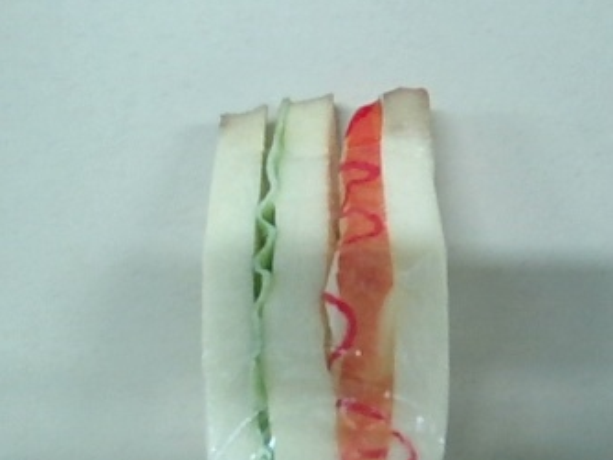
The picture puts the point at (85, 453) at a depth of 20.0 centimeters.
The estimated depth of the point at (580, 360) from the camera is 18.6 centimeters.
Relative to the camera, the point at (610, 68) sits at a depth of 17.7 centimeters.
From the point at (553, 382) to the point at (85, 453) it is 13.1 centimeters.
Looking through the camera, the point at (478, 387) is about 18.9 centimeters away.
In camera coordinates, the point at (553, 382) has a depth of 18.7 centimeters.
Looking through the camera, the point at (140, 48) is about 18.6 centimeters away.
